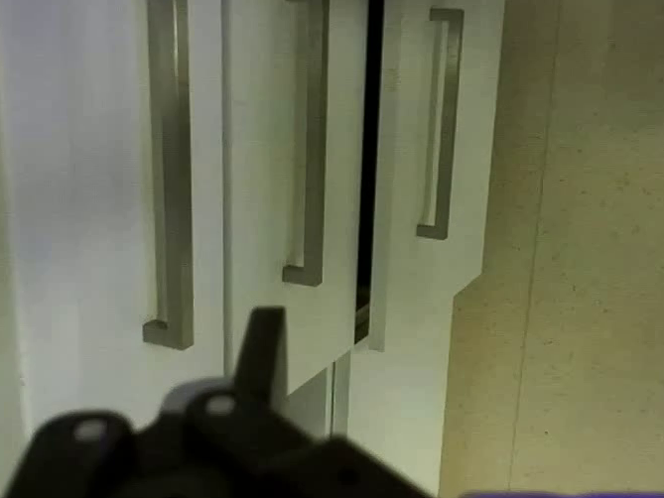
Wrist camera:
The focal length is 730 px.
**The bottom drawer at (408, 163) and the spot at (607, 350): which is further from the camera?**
The spot at (607, 350).

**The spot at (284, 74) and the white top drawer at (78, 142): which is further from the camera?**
The spot at (284, 74).

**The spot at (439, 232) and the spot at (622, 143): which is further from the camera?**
The spot at (622, 143).

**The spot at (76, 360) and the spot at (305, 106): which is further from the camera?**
The spot at (305, 106).

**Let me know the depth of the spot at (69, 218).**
39.0 cm.

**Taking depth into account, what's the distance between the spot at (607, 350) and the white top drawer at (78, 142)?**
97.5 cm.

